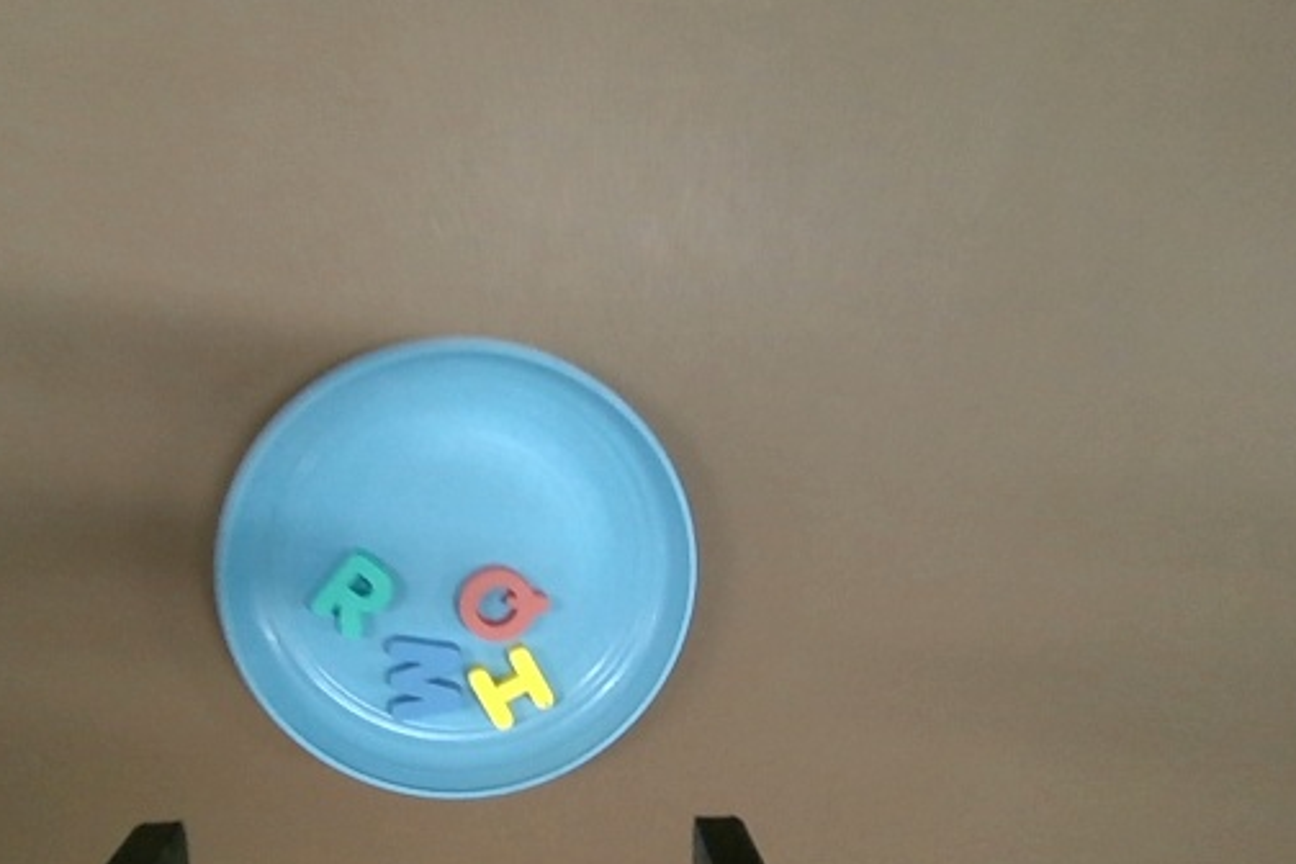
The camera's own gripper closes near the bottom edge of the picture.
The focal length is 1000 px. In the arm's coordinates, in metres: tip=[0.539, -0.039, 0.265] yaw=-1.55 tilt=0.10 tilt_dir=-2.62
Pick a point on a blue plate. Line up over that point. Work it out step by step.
Blue plate: pixel (459, 541)
Spot straight below the gripper: (443, 491)
Error right in the image: about 0.006 m
Error up in the image: about -0.022 m
Image right, in the arm's axes = (cos(yaw), sin(yaw)) = (cos(-1.55), sin(-1.55)) = (0.021, -1.000)
Image up, in the arm's axes = (-sin(yaw), cos(yaw)) = (1.000, 0.021)
Move = error right * image right + error up * image up = 0.006 * (0.021, -1.000) + (-0.022) * (1.000, 0.021) = (-0.022, -0.006) m
New position = tip + move = (0.539, -0.039) + (-0.022, -0.006) = (0.517, -0.045) m
Distance to move = sqrt((-0.022)^2 + (-0.006)^2) = 0.023 m
Lined up before moving (within 0.02 m)? 0.023 >= 0.02, so no
